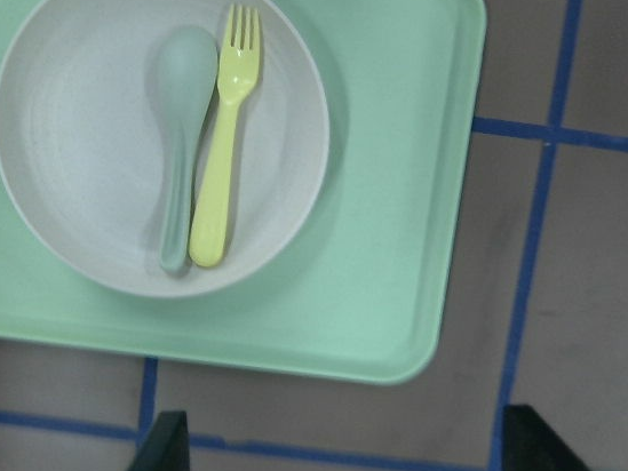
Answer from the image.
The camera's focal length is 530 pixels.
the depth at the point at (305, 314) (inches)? about 14.0 in
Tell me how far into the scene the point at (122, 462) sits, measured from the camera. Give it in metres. about 0.365 m
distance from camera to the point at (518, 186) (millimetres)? about 354 mm
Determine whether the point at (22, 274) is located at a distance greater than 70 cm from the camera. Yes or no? no
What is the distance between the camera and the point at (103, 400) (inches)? about 14.2 in
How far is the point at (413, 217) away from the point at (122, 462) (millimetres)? about 260 mm
